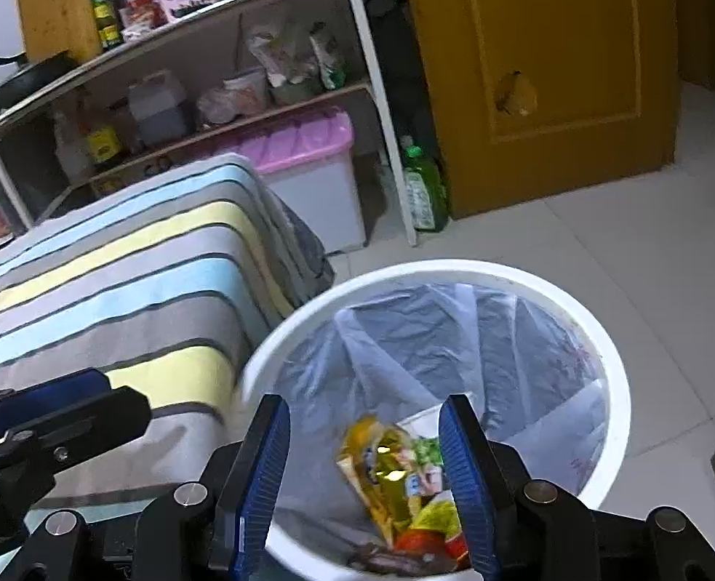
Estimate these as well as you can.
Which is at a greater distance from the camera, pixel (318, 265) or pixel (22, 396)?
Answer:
pixel (318, 265)
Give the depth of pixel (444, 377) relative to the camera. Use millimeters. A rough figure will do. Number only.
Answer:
384
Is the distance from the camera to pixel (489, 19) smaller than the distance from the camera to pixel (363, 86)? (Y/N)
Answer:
Y
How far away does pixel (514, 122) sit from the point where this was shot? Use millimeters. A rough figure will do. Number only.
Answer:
1066
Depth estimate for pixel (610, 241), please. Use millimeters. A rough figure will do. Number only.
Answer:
1019
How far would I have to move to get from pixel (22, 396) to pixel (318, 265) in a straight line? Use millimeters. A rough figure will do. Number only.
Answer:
564
